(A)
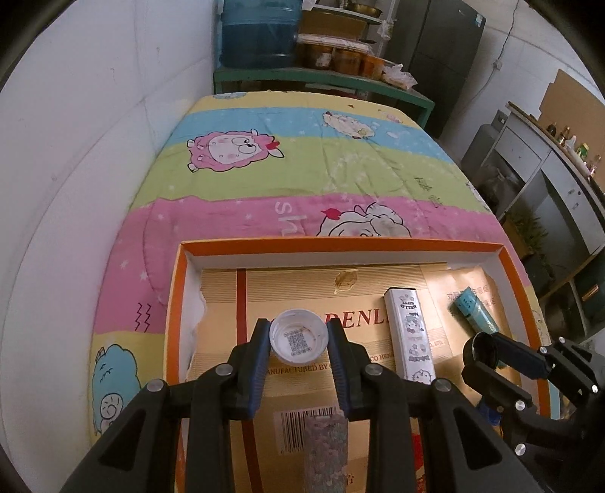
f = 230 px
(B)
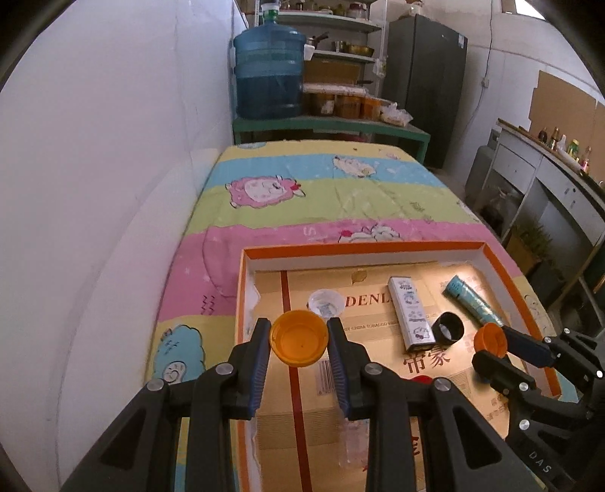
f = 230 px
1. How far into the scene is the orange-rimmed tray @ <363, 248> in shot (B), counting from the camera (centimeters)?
22.1 centimeters
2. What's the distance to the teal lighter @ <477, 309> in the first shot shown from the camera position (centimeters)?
15.2 centimeters
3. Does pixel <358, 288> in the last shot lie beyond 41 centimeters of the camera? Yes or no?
No
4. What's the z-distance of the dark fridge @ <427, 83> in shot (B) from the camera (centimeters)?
122.3 centimeters
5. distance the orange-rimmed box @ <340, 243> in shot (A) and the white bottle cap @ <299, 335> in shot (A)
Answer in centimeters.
6.6 centimeters
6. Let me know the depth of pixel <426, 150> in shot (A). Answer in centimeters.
33.7 centimeters
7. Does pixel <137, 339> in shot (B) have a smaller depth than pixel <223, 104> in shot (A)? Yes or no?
Yes
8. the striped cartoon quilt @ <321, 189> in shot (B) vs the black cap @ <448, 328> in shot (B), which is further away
The striped cartoon quilt
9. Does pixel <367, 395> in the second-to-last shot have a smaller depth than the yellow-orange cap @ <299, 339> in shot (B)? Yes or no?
Yes
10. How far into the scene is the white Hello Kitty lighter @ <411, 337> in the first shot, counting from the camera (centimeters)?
13.2 centimeters
